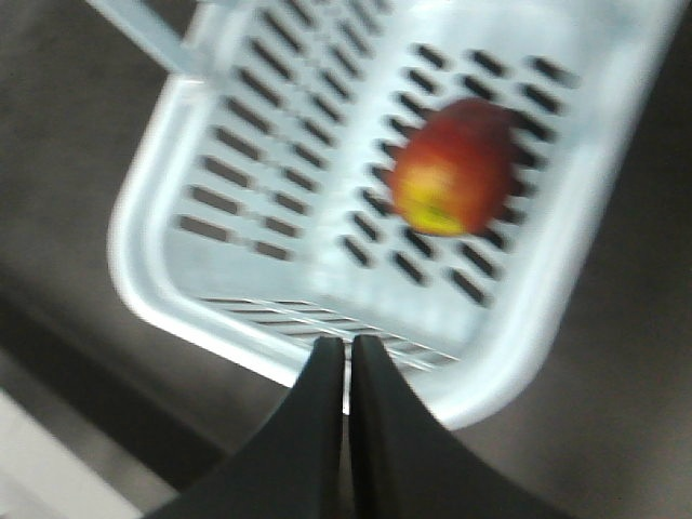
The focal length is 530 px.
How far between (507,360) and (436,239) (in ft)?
0.560

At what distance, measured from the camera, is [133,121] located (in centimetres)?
47.3

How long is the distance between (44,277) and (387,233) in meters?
0.314

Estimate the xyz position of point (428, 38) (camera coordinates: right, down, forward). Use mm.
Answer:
(50, -138, 364)

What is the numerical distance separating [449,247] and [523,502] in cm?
28.0

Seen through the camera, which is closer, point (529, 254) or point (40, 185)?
point (529, 254)

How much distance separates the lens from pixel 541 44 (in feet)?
1.149

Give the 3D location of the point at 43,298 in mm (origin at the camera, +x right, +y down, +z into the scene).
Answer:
(-264, 47, 461)

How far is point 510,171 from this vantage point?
316 millimetres

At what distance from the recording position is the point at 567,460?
296 mm

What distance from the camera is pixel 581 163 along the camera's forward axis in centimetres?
20.6

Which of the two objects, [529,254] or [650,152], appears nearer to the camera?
[529,254]

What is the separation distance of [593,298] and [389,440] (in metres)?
0.244

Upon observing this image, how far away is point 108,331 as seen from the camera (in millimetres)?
431

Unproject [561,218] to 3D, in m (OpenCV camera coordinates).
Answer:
(0.069, -0.008, 0.182)

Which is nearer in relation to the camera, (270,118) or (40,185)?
(270,118)

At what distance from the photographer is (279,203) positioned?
39.3cm

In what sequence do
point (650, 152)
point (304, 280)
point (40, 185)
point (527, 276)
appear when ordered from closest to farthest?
point (527, 276)
point (650, 152)
point (304, 280)
point (40, 185)

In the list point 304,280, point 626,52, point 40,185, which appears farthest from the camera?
point 40,185

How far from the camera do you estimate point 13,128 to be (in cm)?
53.4

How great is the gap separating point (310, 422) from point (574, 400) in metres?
0.258

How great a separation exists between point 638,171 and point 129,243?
0.859ft

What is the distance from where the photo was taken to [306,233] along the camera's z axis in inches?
14.33
